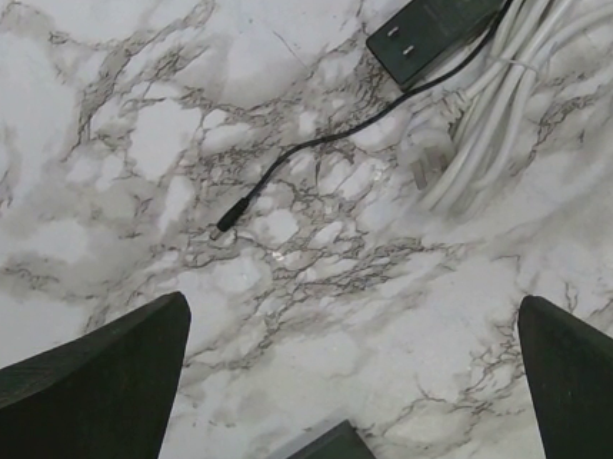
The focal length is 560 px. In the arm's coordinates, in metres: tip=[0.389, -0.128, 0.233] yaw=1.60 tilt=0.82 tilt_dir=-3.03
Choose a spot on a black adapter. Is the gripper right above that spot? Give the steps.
Black adapter: at (460, 3)
Where the gripper would land: (397, 249)
Error right in the picture ≈ 0.037 m
Error up in the picture ≈ 0.137 m
Picture right, in the arm's axes = (cos(yaw), sin(yaw)) = (cos(1.60), sin(1.60)) = (-0.029, 1.000)
Picture up, in the arm's axes = (-sin(yaw), cos(yaw)) = (-1.000, -0.029)
Move = error right × picture right + error up × picture up = 0.037 × (-0.029, 1.000) + 0.137 × (-1.000, -0.029) = (-0.138, 0.033) m
New position = tip + move = (0.389, -0.128) + (-0.138, 0.033) = (0.251, -0.095) m
Length of the move = √((-0.138)² + 0.033²) = 0.142 m
Lined up (within 0.02 m)? 0.142 ≥ 0.02, so no
